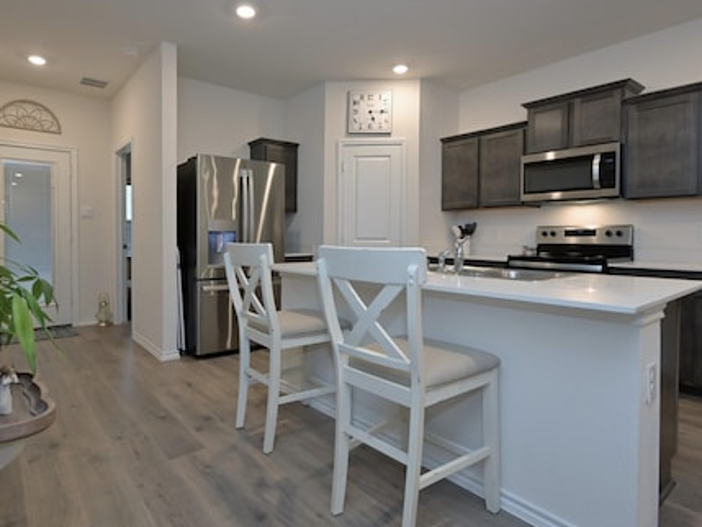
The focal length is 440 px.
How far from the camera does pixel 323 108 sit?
14.9 ft

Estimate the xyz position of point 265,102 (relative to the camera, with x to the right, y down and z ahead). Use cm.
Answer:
(-102, -190, 507)

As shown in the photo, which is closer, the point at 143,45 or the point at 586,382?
the point at 586,382

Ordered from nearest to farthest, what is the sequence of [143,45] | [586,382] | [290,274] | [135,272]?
[586,382] → [290,274] → [143,45] → [135,272]

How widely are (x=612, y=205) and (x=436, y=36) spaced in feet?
6.78

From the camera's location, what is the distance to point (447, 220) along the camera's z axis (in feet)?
16.2

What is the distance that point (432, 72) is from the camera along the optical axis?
438 cm

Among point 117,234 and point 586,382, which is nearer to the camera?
point 586,382

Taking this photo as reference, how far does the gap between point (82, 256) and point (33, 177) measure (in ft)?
3.29

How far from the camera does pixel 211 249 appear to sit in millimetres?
3869

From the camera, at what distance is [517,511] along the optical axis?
1.81 metres

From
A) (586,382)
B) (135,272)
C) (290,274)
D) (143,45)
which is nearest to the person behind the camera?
(586,382)

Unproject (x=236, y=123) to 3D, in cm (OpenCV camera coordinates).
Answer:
(-131, -159, 487)

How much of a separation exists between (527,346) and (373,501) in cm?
88

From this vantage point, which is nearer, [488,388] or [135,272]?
[488,388]

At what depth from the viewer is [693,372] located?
318cm

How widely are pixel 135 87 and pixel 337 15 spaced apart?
2.28 metres

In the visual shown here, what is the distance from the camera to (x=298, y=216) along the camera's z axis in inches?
197

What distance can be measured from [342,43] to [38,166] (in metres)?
3.61

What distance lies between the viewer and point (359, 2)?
119 inches

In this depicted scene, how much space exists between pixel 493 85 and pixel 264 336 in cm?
379

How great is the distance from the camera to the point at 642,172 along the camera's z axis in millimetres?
3494

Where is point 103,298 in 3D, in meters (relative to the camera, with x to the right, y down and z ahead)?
(-2.93, 0.41, 5.03)
